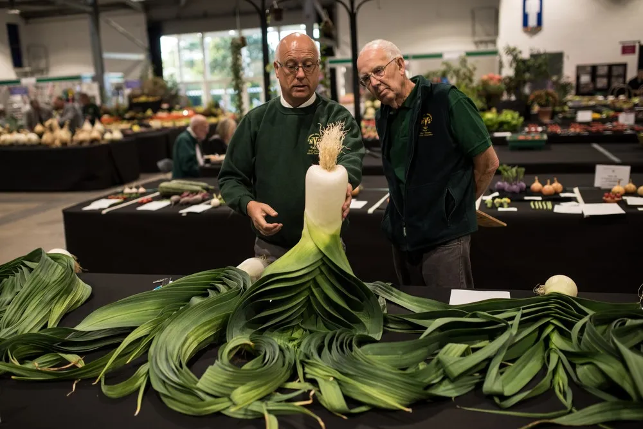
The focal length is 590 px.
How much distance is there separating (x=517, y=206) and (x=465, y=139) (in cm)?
137

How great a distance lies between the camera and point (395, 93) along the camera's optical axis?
218cm

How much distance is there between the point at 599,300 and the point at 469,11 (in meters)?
14.4

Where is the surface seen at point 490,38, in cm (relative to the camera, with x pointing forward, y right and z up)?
(1472, 426, 441)

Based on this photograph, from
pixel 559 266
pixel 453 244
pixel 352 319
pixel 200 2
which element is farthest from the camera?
pixel 200 2

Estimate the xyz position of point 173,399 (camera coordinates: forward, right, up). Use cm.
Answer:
(125, -32, -40)

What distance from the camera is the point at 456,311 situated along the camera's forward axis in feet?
4.97

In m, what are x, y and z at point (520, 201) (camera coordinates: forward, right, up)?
(3.51, 1.19, 0.08)

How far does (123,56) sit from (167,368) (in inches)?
711

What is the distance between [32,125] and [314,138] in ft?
33.7

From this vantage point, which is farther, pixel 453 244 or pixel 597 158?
pixel 597 158

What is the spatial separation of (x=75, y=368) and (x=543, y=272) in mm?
2612

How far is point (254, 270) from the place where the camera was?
6.47 ft

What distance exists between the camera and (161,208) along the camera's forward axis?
13.0ft

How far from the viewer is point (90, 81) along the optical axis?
14164 millimetres

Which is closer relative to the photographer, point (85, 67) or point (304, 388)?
point (304, 388)

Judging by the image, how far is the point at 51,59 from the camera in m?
18.2

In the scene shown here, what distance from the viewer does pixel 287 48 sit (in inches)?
79.9

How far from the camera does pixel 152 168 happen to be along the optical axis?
408 inches

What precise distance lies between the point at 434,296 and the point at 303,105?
890mm

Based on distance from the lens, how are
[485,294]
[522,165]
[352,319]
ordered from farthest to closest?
[522,165]
[485,294]
[352,319]

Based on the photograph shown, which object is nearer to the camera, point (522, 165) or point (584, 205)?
point (584, 205)

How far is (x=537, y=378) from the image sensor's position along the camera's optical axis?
1297 mm
